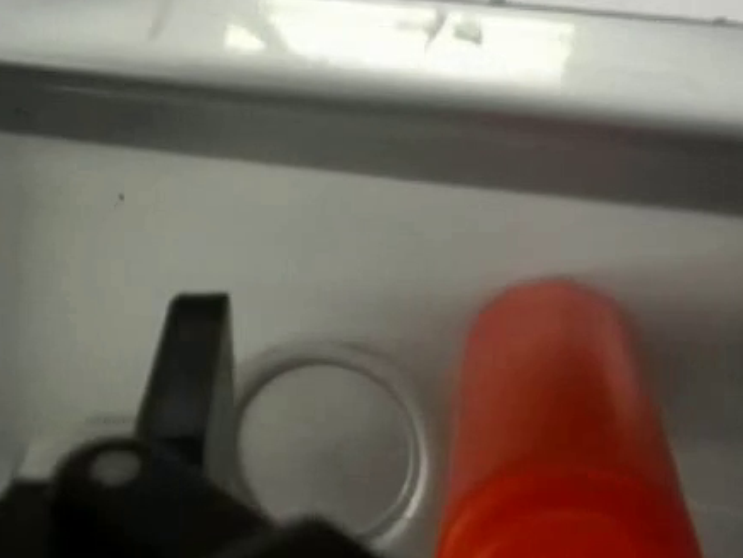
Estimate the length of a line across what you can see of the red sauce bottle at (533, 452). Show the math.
Actual size ≈ 2.7 cm
Opposite edges: (448, 460), (667, 440)
Size in the image = √((667 - 448)² + (460 - 440)²) = 220 px
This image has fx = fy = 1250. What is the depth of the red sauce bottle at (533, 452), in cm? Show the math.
Depth = focal length · actual size / size in the image = 1250 · 2.7 / 220 = 15.3 cm
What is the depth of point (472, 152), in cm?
21.4
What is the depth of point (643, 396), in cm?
16.9
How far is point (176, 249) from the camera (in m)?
0.226
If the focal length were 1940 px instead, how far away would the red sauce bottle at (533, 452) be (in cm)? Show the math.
Depth = focal length · actual size / size in the image = 1940 · 2.7 / 220 = 23.8 cm
